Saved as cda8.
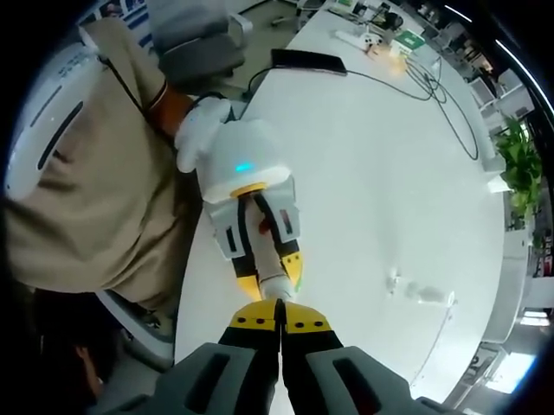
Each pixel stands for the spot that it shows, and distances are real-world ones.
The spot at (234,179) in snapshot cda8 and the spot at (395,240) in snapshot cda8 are 0.274 m apart.
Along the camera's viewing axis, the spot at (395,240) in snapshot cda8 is 0.263 m out.
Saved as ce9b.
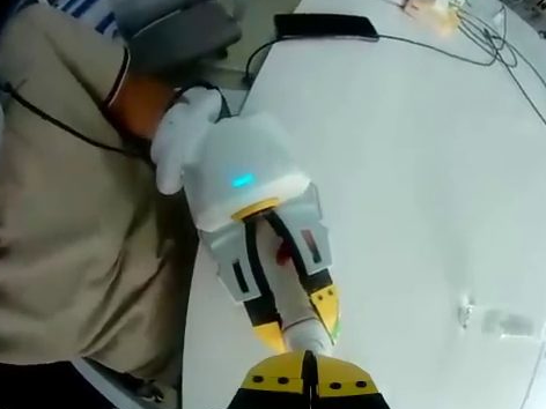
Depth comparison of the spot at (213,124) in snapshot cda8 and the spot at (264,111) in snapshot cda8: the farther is the spot at (264,111) in snapshot cda8.
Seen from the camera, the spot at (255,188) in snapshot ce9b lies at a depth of 0.114 m.
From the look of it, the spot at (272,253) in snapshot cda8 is 0.228 m from the camera.
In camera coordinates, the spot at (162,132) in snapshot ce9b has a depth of 0.113 m.
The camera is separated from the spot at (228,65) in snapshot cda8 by 0.677 m.
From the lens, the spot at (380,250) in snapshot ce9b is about 0.228 m away.
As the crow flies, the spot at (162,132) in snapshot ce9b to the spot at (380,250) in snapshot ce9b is 0.217 m.
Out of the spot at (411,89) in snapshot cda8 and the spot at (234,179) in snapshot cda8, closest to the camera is the spot at (234,179) in snapshot cda8.
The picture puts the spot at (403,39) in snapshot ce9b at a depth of 0.319 m.
